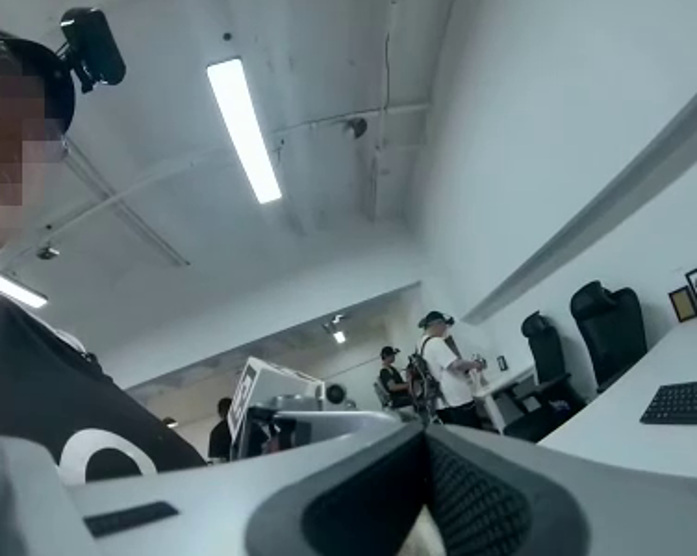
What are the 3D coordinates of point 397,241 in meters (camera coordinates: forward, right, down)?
(3.401, 0.583, -0.445)

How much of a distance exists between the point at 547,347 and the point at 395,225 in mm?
2382

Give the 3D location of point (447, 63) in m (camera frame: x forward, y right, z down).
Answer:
(1.647, 0.594, -1.540)

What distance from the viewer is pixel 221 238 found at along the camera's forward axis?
327.7cm

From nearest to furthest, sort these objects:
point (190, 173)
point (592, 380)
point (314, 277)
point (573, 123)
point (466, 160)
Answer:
point (573, 123) → point (592, 380) → point (466, 160) → point (190, 173) → point (314, 277)

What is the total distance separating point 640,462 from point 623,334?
3.178 ft

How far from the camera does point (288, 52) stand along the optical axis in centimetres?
163.9

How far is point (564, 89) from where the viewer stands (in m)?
0.872

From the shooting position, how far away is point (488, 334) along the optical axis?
2.646m

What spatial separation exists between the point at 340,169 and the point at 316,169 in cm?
24.7

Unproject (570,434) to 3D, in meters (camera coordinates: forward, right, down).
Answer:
(0.546, 0.582, 0.447)

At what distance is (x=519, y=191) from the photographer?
4.589 feet

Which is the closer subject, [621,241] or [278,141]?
[621,241]

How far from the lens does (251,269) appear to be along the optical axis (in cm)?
336.5

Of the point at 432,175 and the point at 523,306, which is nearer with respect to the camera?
the point at 523,306

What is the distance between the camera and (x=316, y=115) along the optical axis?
6.955 ft

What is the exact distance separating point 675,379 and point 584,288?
2.667ft

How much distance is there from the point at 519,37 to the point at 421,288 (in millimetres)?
2670

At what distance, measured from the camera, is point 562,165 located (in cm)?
103.0

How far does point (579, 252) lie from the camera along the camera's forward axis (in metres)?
1.212

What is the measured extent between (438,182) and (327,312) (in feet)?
5.785

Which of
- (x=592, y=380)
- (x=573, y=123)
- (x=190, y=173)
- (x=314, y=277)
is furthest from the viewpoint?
(x=314, y=277)

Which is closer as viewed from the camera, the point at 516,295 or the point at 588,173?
the point at 588,173
